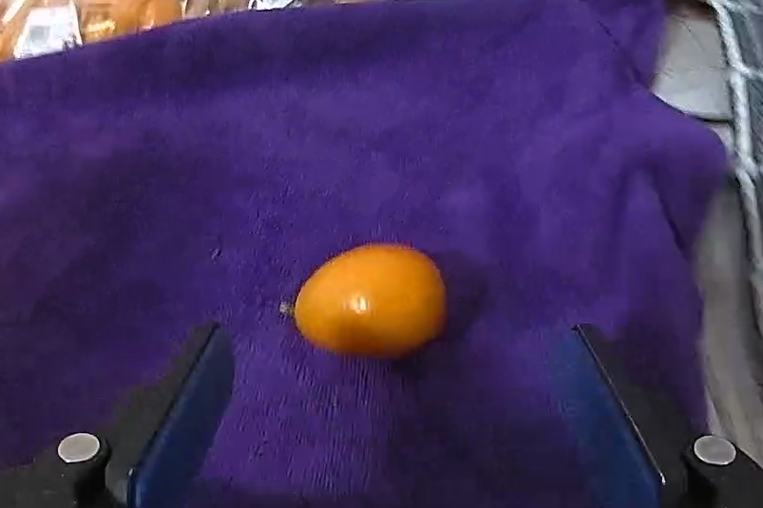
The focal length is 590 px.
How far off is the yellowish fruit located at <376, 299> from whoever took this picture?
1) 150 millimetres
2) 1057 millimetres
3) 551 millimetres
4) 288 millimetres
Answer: 1
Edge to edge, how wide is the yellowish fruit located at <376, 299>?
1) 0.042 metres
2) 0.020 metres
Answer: 1
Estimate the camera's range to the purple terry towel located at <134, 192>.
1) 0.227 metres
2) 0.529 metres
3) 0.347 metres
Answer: 1
